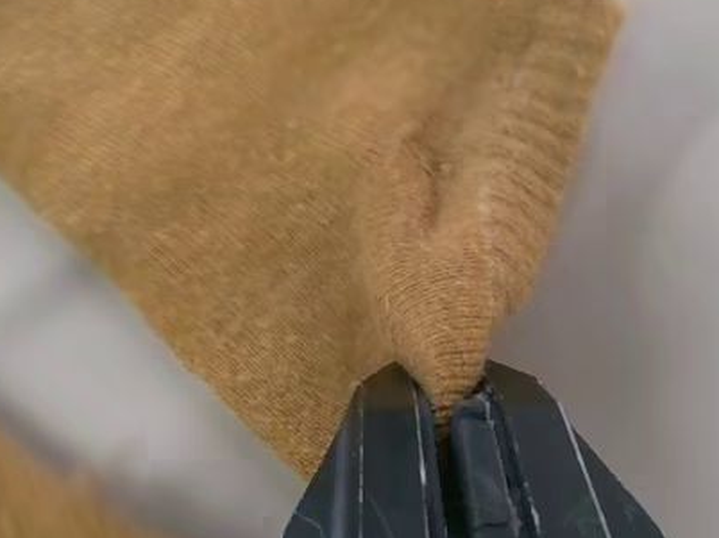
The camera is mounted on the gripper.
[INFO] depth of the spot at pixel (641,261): 10.4 cm.
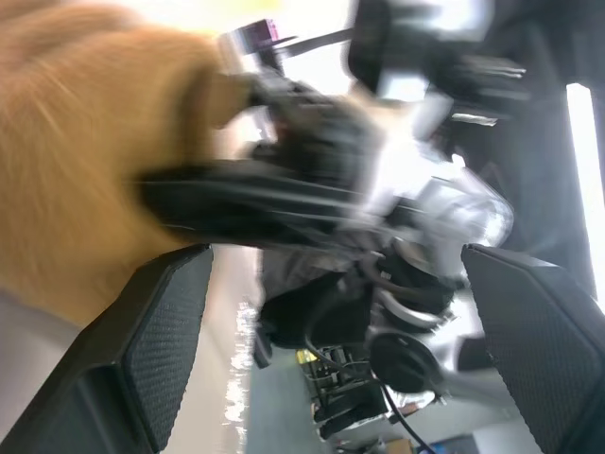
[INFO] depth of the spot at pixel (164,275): 7.4 cm.
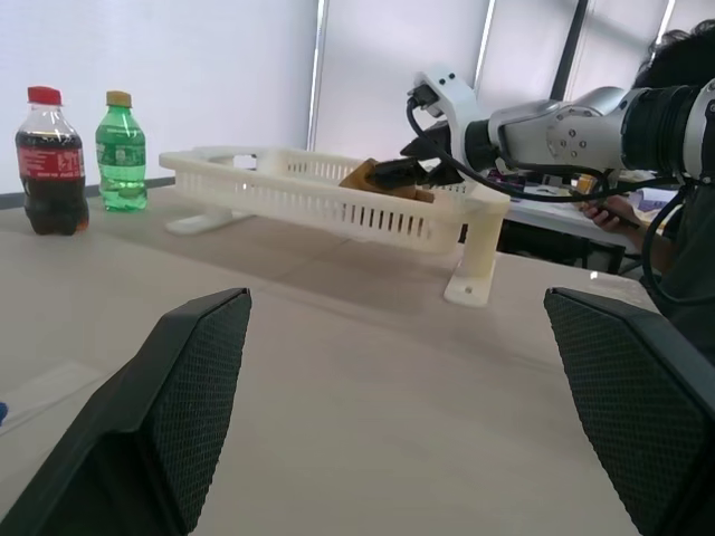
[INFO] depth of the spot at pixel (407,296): 44.8 cm.
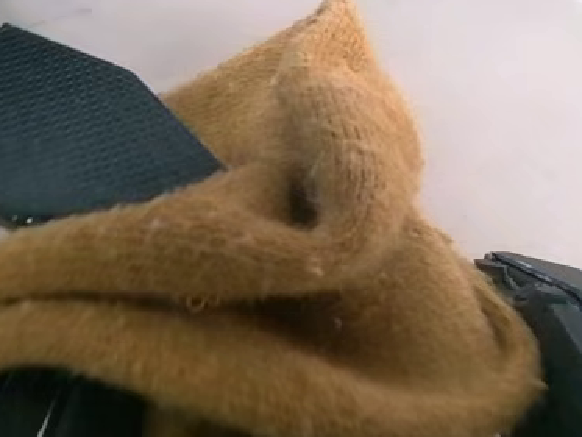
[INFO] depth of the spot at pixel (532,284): 8.2 cm.
